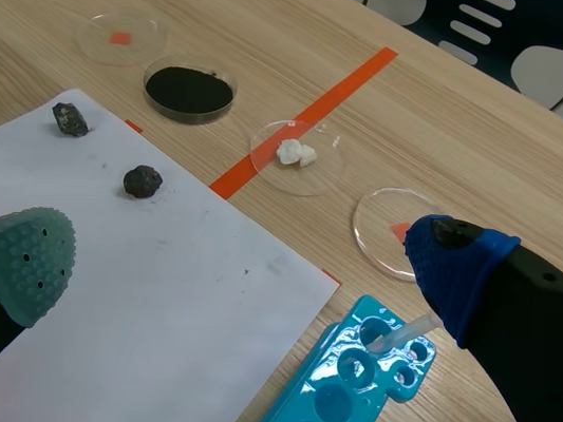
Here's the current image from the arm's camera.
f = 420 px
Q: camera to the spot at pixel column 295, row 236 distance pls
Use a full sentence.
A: The distance from the camera to the spot at pixel column 295, row 236 is 12.8in.
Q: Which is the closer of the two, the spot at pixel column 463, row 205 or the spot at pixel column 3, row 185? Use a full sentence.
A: From the camera's viewpoint, the closer of the spot at pixel column 463, row 205 and the spot at pixel column 3, row 185 is the spot at pixel column 3, row 185.
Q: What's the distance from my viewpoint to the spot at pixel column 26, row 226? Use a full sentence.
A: The spot at pixel column 26, row 226 is at a depth of 3.5in.
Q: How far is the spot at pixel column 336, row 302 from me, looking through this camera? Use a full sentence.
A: In camera coordinates, the spot at pixel column 336, row 302 has a depth of 11.8in.
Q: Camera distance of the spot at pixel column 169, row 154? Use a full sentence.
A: From the look of it, the spot at pixel column 169, row 154 is 13.8in from the camera.
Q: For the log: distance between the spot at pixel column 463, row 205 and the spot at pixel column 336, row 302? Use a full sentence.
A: From the spot at pixel column 463, row 205 to the spot at pixel column 336, row 302 it is 6.6in.
